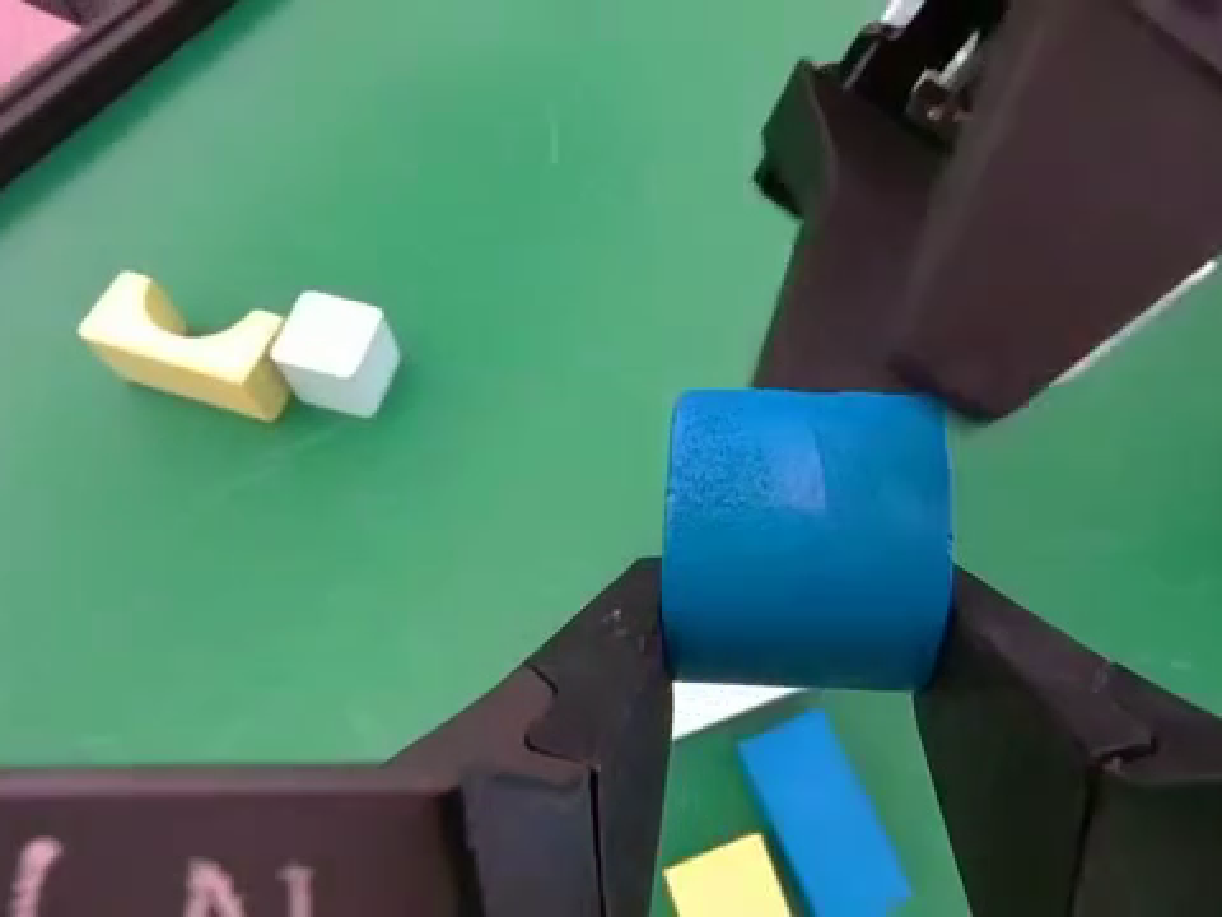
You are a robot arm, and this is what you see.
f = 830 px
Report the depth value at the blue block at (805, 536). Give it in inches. I'd estimate 3.4 inches.
